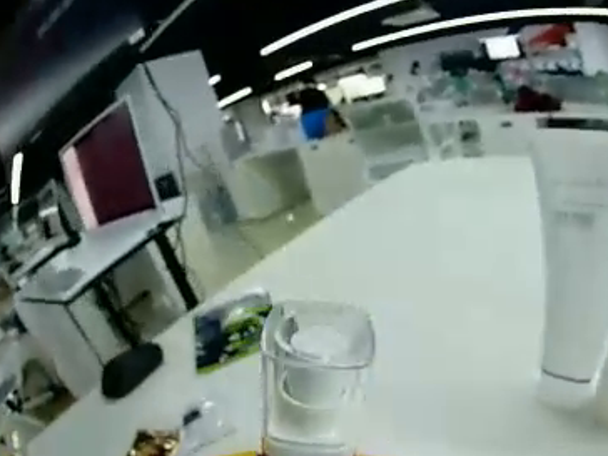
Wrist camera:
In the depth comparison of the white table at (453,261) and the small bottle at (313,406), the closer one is the small bottle.
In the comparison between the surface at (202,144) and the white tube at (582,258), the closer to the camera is the white tube at (582,258).
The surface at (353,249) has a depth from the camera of 558 mm.
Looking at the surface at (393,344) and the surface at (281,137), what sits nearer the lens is the surface at (393,344).
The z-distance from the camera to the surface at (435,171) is 900 mm.
